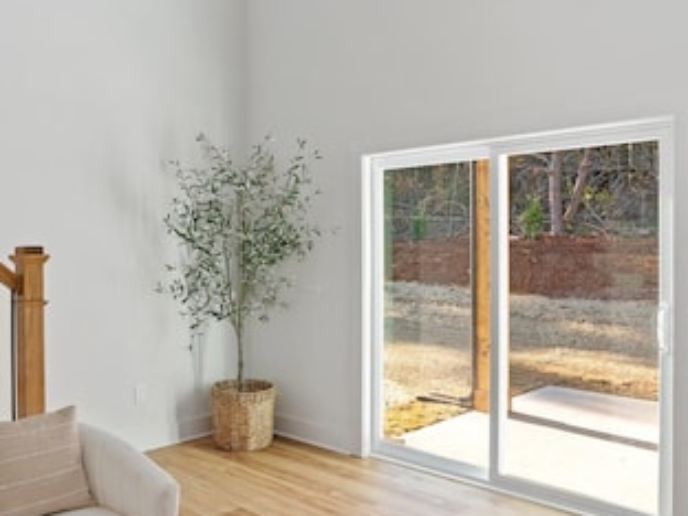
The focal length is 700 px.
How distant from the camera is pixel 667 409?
3648 mm

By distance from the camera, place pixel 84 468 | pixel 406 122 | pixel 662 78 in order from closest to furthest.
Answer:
pixel 84 468 < pixel 662 78 < pixel 406 122

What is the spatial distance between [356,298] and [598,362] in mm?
1490

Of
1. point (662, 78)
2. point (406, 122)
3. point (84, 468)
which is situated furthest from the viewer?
point (406, 122)

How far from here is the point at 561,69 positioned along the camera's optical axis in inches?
149

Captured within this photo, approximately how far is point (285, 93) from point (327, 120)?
46 cm

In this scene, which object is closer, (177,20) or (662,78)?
(662,78)

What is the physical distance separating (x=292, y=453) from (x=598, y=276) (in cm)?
221

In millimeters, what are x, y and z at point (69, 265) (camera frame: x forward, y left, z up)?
(4197, 1726, -48)

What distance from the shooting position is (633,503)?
12.3ft

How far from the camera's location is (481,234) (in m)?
4.24

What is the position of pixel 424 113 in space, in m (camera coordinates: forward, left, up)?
(4.30, -0.45, 0.86)

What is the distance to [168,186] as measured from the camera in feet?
15.6

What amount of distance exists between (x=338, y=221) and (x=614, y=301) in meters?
1.75

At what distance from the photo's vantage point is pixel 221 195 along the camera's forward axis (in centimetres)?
500

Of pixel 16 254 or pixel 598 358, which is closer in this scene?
pixel 16 254

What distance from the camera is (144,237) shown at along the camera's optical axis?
15.1 feet

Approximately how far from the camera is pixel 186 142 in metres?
4.87

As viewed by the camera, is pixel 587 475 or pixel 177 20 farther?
pixel 177 20

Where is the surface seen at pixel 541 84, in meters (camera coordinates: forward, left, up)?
(3.85, -0.98, 0.89)

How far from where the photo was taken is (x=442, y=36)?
420 cm

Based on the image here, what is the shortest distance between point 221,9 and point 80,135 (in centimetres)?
155

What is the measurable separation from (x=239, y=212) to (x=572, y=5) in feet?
7.98
